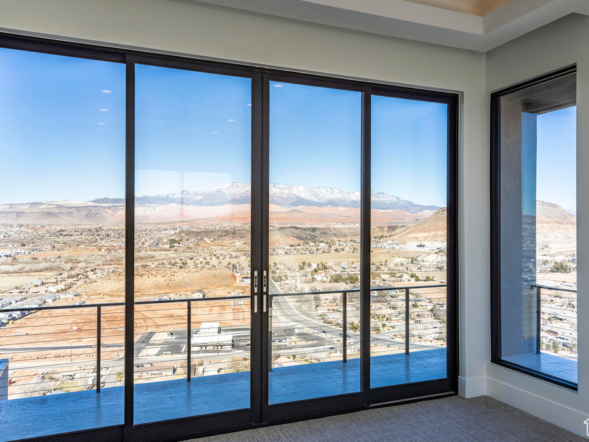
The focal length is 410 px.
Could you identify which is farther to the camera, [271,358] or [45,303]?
[271,358]

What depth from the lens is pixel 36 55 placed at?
8.62 ft

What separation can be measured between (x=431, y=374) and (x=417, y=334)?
0.40m

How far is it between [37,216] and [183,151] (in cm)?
103

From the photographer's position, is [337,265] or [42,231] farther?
[337,265]

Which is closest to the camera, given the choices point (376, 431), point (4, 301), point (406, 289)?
point (4, 301)

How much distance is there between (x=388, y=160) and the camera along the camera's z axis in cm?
361

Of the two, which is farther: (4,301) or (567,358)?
(567,358)

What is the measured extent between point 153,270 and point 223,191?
749 millimetres

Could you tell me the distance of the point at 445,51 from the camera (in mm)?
3760

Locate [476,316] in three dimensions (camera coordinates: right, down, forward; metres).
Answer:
(1.66, 0.87, 3.83)

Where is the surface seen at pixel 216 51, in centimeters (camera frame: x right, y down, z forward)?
(-56, -121, 295)

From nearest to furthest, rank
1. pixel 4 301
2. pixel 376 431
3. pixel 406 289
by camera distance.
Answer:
1. pixel 4 301
2. pixel 376 431
3. pixel 406 289

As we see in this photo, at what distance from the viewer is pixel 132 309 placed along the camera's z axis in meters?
2.82

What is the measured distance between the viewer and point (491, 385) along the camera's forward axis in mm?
3800

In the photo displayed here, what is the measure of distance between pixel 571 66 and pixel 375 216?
1832mm

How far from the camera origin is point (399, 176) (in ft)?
12.0

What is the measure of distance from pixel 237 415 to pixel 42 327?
4.88 ft

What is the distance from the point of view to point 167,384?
9.46ft

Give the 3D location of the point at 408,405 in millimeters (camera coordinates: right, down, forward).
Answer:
(970, 1574, 3577)

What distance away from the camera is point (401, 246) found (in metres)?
3.68

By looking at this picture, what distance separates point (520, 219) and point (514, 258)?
35 cm

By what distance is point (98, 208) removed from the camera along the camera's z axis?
2.77 meters
